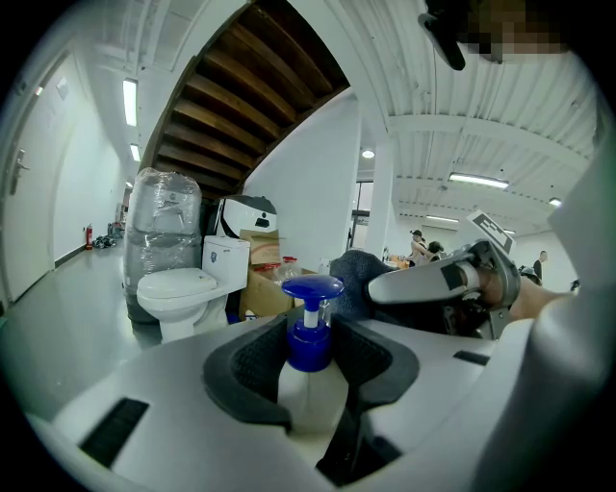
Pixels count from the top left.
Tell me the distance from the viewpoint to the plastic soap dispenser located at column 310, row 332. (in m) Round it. about 0.1 metres
